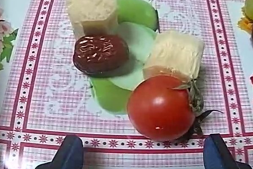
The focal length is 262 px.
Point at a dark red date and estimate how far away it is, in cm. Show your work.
Pixel: (100, 55)
Edge pixels: (73, 57), (129, 53)
Size in the image = √((129 − 73)² + (57 − 53)²) = 56 px
Real size ≈ 3.2 cm
Depth = focal length × real size ÷ size in the image = 262 × 3.2 ÷ 56 = 15.0 cm
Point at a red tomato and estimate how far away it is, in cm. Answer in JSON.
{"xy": [161, 107], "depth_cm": 11.4}
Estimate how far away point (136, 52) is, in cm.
16.2
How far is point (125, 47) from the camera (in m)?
0.147
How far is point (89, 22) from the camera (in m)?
0.137
